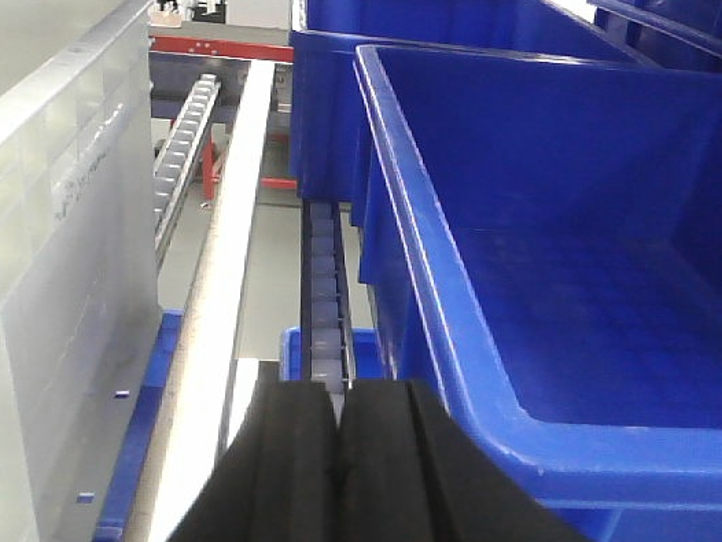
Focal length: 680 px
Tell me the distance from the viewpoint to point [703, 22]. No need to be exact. 0.67 m from the camera.
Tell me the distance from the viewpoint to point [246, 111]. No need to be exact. 0.85 m from the camera.
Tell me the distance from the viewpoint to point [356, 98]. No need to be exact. 0.65 m from the camera.
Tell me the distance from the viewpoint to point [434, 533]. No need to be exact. 0.08 m from the camera.
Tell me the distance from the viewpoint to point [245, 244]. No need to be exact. 0.52 m from the camera.
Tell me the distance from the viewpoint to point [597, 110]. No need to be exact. 0.62 m from the camera.
